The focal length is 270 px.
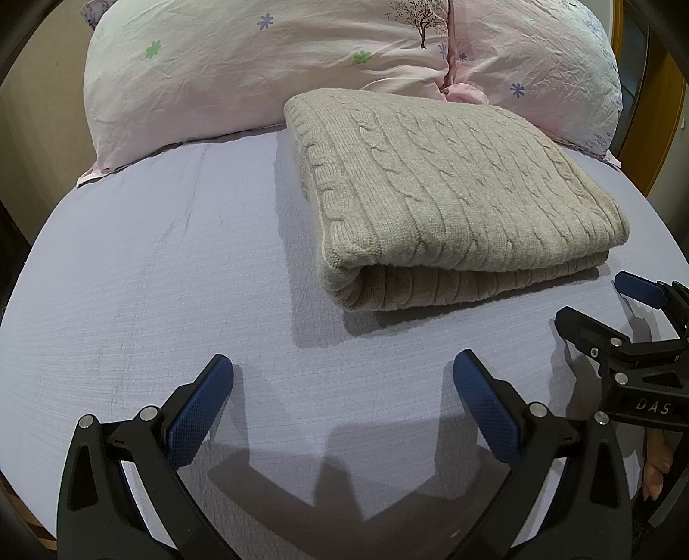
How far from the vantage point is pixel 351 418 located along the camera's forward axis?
0.343ft

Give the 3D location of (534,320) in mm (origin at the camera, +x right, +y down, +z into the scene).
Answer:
(114, 18, 129)

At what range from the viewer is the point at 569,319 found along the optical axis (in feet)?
0.37

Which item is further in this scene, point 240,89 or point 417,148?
point 240,89

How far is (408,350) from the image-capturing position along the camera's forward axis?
0.12m

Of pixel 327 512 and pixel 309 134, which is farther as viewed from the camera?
pixel 309 134

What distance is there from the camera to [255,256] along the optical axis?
0.15 meters

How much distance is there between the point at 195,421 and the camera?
0.07m

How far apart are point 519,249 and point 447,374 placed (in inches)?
2.79

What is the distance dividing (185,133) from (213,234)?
0.19m

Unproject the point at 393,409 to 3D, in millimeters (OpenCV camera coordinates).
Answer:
(22, 52, 107)

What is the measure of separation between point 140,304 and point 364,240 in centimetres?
14.2

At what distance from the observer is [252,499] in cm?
8.3

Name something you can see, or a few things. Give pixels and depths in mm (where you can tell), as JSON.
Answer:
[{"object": "lilac bed sheet", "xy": [150, 280], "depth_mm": 143}, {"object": "beige cable-knit sweater", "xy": [448, 194]}]

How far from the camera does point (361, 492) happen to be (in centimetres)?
8.6

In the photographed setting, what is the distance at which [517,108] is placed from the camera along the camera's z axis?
0.895 ft

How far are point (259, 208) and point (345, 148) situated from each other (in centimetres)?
8.3

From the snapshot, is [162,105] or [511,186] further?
[162,105]
